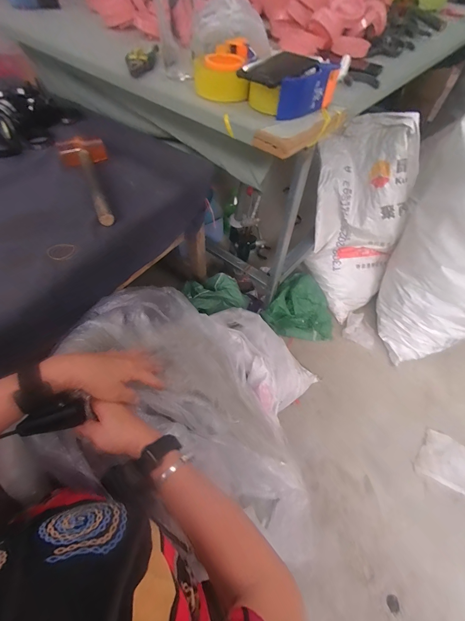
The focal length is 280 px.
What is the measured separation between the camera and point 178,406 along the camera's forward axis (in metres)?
0.45

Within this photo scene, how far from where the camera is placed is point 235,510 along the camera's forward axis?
30.1 centimetres

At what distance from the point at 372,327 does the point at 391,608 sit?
77.5 centimetres

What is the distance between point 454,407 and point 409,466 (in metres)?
0.26

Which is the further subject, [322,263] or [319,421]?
[322,263]

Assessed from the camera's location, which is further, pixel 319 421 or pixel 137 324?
pixel 319 421

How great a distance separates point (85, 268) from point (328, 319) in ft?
2.69

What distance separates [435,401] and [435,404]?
0.01 meters

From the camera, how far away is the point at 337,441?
804 mm

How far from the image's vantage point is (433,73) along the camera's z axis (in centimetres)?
169.1

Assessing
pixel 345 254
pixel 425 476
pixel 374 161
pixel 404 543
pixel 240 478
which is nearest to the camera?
pixel 240 478

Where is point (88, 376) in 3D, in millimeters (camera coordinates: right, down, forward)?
(-183, 84, 349)

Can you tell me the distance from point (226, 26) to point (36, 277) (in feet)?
2.17

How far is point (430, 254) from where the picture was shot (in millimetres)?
759

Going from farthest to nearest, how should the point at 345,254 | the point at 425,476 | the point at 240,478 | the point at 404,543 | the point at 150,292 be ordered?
the point at 345,254 > the point at 425,476 > the point at 404,543 > the point at 150,292 > the point at 240,478

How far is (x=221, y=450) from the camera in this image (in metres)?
0.47

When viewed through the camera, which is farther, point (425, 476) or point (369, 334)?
point (369, 334)

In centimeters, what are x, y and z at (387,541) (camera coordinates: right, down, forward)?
(38.4, 57.2, 68.2)

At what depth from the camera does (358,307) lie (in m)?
1.07

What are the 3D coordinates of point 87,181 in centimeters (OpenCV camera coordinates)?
(-32.4, -28.8, 61.3)

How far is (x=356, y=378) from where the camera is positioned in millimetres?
915

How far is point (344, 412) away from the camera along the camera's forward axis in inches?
33.73

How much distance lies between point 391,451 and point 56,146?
117.5cm
